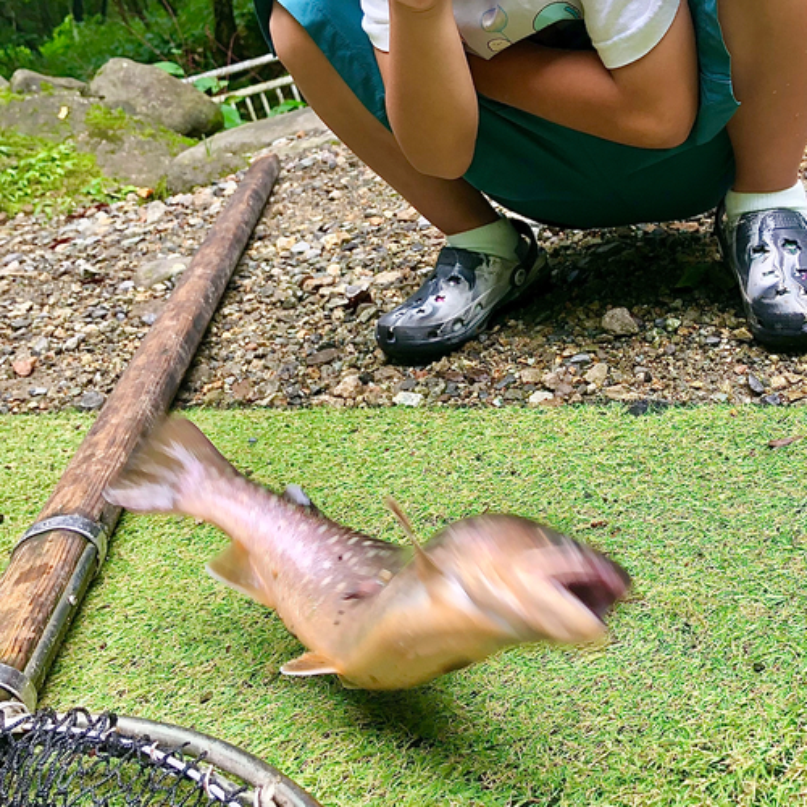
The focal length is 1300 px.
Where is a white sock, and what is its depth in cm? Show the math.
Pixel: (489, 239)
Opposite edges: (449, 239), (518, 239)
Size in the image = 518 - 449 = 69 px
Actual size ≈ 6.8 cm
Depth = focal length * actual size / size in the image = 1300 * 6.8 / 69 = 128.1 cm
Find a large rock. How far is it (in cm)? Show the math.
Pixel: (234, 149)
Opposite edges: (167, 179), (313, 113)
Size in the image = sqrt((313 - 167)^2 + (179 - 113)^2) = 160 px
Actual size ≈ 26.9 cm
Depth = focal length * actual size / size in the image = 1300 * 26.9 / 160 = 218.6 cm
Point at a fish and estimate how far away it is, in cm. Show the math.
Pixel: (372, 575)
Opposite edges: (105, 493), (604, 638)
Size in the image = sqrt((604 - 105)^2 + (638 - 493)^2) = 520 px
Actual size ≈ 30.9 cm
Depth = focal length * actual size / size in the image = 1300 * 30.9 / 520 = 77.2 cm
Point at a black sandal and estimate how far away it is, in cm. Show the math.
Pixel: (459, 299)
Opposite edges: (381, 349), (541, 247)
Size in the image = sqrt((541 - 381)^2 + (349 - 247)^2) = 190 px
Actual size ≈ 18.2 cm
Depth = focal length * actual size / size in the image = 1300 * 18.2 / 190 = 124.5 cm
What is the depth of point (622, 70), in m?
1.015
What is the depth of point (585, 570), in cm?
69.8
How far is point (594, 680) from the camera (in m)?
0.832
